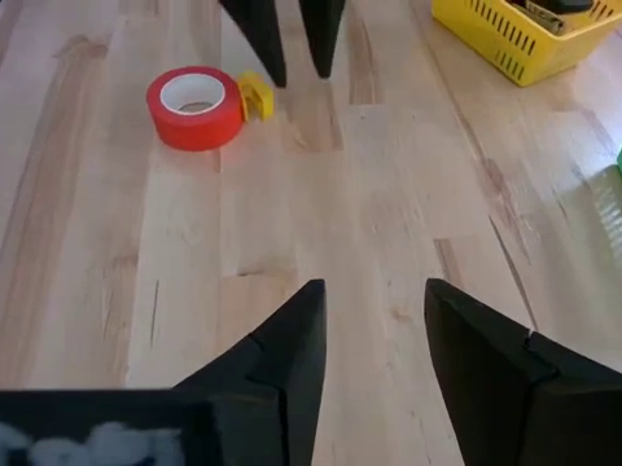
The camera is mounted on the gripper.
The estimated depth of point (377, 117) from the camera is 32.2 centimeters.
The z-distance from the camera to point (235, 253) is 25.4 centimeters.
Point (185, 100) is farther from the camera than point (377, 370) by 9.3 centimeters.
Along the camera's viewing axis, point (575, 110) is 33.5 centimeters out.
From where the picture was taken, point (521, 136) is about 31.7 centimeters away.
Between point (575, 110) and point (521, 136), the distance is 6.6 centimeters.
From where the picture was taken, point (323, 157) is about 29.8 centimeters away.
